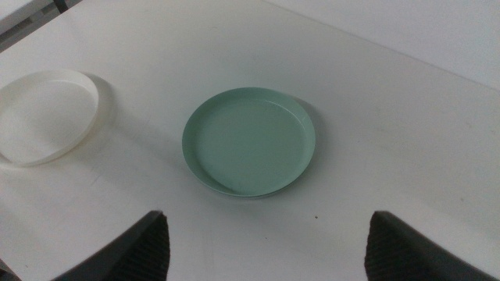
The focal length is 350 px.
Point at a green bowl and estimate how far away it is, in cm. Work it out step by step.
Pixel: (248, 136)
Endpoints: (182, 142), (315, 142)
Apparent span = 315 - 182 = 133 px
Real span: about 18.6 cm
Depth = focal length * real span / apparent span = 350 * 18.6 / 133 = 48.9 cm
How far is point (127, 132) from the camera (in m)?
0.535
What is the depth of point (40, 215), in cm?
46.1
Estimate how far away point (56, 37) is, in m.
0.688
